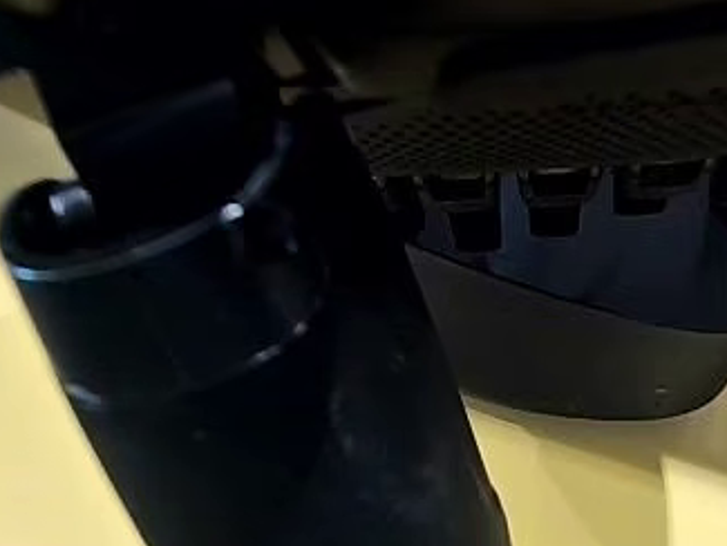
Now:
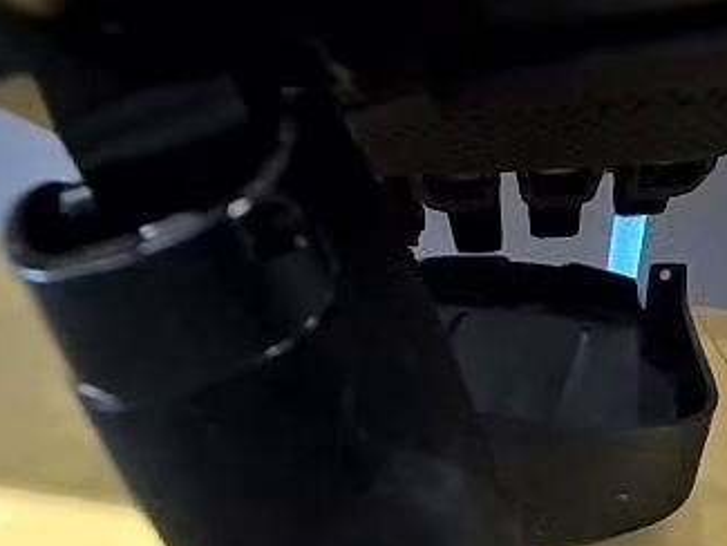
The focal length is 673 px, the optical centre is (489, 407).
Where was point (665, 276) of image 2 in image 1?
out of view
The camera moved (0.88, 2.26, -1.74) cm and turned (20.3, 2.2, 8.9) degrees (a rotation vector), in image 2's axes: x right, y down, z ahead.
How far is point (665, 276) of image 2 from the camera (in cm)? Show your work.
Same point in image 1: out of view, so can't triangulate
Depth ~ 27.0 cm
